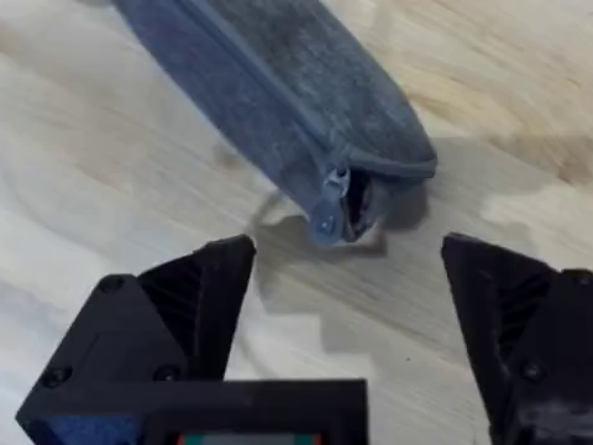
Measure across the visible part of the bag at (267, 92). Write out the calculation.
Real size ≈ 9.0 cm
Edges: (222, 133), (343, 27)
Apparent size = √((343 - 222)² + (133 - 27)²) = 161 px
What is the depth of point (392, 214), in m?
0.295
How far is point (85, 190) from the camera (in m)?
0.301
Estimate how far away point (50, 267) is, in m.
0.307
